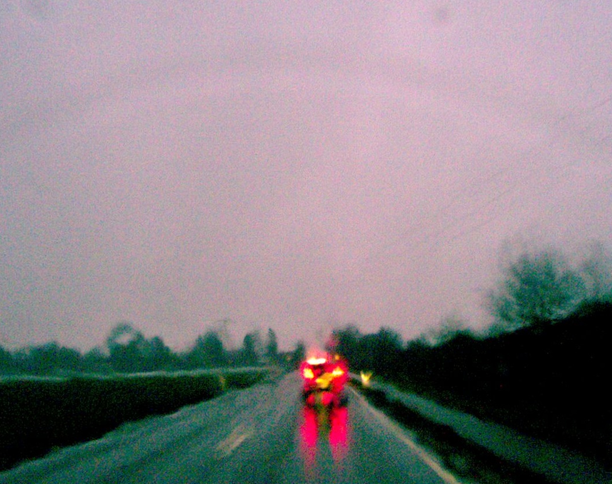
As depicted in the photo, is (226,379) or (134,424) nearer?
(134,424)

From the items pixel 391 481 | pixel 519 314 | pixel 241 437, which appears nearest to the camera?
pixel 391 481

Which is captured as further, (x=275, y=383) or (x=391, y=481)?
(x=275, y=383)

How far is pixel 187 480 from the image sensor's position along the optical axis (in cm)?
705

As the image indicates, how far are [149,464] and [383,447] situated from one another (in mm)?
3907

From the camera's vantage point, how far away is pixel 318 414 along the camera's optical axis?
20.8 m

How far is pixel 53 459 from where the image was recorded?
33.0 feet

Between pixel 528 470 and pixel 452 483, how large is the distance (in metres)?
1.63

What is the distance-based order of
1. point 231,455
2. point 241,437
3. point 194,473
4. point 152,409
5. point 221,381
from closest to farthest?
point 194,473, point 231,455, point 241,437, point 152,409, point 221,381

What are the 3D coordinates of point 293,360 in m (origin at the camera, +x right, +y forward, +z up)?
(-0.46, 21.29, -4.45)

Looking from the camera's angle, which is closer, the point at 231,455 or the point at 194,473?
the point at 194,473

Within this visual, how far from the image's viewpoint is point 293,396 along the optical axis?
20.9 meters

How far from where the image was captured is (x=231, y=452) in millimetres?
9445

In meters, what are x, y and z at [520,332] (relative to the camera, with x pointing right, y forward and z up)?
(9.96, 25.67, -4.07)

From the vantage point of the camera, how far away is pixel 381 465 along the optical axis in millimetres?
7573

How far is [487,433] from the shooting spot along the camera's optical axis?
12307mm

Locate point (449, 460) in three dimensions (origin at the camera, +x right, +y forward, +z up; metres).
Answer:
(2.24, 8.23, -3.29)

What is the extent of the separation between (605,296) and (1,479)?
31148 millimetres

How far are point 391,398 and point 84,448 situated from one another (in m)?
13.3

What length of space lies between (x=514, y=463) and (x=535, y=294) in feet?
64.6

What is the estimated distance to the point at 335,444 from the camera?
2037 centimetres

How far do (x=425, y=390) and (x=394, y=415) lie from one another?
15926mm

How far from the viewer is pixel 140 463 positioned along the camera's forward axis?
27.6 ft
